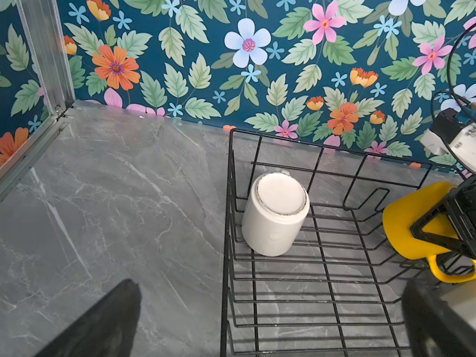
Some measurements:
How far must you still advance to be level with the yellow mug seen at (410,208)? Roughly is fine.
22 cm
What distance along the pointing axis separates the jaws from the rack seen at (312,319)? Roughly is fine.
15 cm
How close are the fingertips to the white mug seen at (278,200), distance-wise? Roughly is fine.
26 cm
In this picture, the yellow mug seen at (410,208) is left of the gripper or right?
Right
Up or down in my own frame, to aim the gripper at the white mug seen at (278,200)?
Down
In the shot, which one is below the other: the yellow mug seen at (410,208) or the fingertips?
The fingertips
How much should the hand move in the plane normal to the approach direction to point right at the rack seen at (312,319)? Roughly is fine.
Right: 5 cm, down: 27 cm
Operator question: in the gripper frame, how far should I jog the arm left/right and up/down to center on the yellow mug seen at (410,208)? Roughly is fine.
Right: 19 cm, down: 15 cm
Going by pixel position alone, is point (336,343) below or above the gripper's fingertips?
Below
